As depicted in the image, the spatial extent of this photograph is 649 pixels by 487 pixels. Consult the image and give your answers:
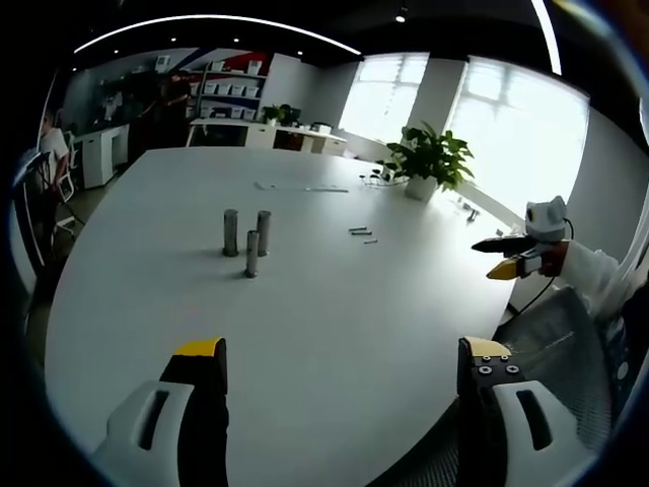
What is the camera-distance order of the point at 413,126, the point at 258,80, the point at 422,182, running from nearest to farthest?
1. the point at 422,182
2. the point at 413,126
3. the point at 258,80

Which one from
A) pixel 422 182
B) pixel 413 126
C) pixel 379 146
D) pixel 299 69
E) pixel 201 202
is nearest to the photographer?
pixel 201 202

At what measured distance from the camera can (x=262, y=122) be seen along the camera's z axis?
2985 millimetres

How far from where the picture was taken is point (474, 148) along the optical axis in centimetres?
205.2

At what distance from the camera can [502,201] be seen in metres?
1.89

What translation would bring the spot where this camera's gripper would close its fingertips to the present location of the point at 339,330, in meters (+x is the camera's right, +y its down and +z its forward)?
(-0.002, 0.035, 0.118)

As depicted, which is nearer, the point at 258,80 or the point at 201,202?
the point at 201,202

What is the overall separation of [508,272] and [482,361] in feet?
0.78

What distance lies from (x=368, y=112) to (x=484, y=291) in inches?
155.58

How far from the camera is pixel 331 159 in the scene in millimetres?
1122

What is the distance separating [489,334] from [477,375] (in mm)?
314

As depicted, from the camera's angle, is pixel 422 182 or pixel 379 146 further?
pixel 379 146

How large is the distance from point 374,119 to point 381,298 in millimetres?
3855

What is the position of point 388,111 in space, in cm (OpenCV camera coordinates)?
(85.4, -230.3, 303.1)

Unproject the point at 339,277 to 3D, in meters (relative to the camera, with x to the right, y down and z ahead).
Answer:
(0.002, 0.043, 0.313)

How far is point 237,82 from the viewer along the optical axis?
3414 millimetres

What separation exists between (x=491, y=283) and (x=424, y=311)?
0.30 meters

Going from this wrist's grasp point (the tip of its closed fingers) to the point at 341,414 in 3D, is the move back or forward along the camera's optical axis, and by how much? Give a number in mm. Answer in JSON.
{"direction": "forward", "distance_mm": 35}

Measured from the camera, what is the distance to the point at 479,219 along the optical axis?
1095 mm

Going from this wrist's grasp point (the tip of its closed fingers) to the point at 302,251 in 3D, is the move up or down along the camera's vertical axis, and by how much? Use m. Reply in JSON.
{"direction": "up", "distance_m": 0.054}

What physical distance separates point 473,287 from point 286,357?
40.9 centimetres

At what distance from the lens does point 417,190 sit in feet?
2.91

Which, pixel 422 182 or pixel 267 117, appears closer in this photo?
pixel 422 182

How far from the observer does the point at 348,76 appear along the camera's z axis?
3.57 meters

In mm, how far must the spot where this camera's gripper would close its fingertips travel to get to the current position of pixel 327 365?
97

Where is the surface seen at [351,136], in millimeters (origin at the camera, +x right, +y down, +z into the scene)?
(255, -2147, 3755)

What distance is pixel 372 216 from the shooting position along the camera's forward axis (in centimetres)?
55.5
